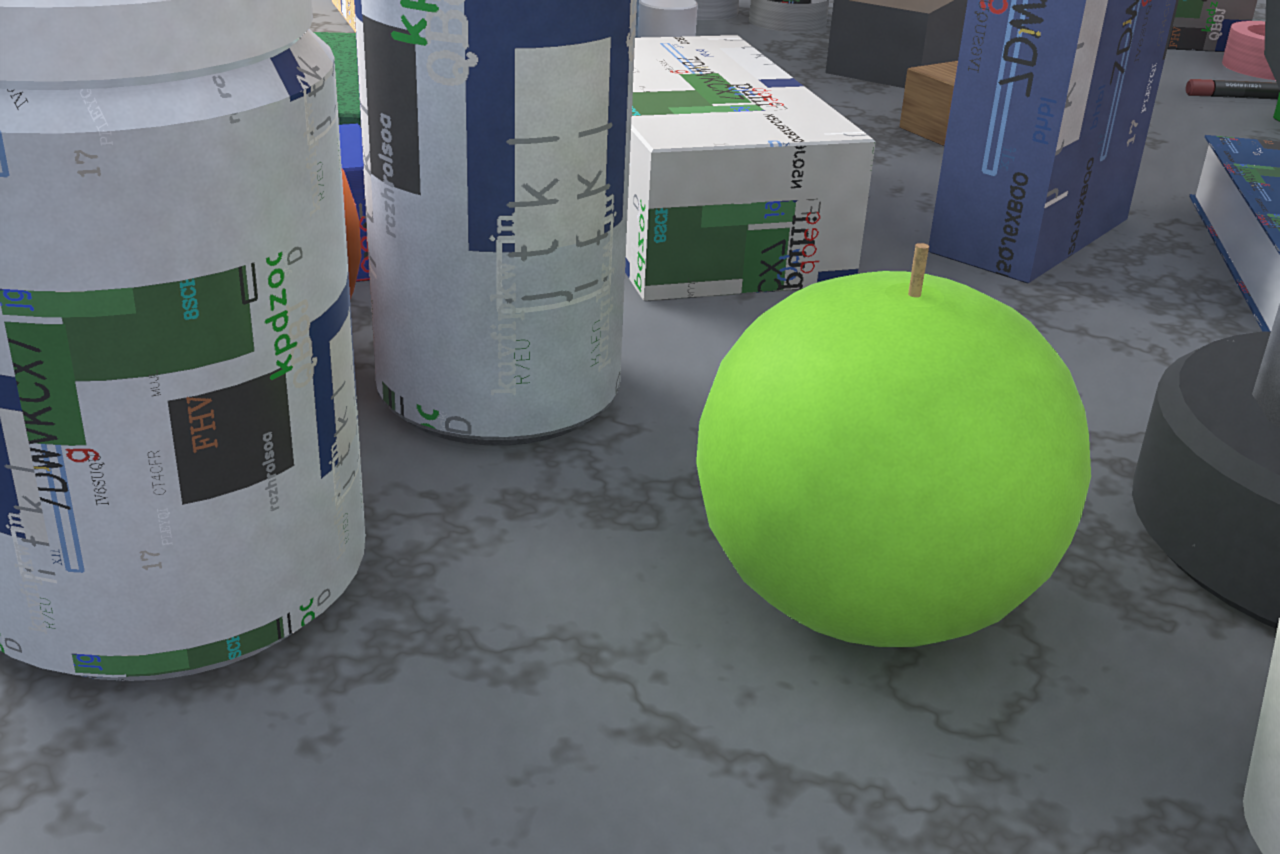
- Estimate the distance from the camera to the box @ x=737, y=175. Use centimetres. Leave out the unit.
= 42.0
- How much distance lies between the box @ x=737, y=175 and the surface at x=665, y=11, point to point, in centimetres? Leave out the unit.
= 28.1
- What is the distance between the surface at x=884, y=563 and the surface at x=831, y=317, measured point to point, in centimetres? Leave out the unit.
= 4.8
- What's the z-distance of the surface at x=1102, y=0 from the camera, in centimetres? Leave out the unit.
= 42.3
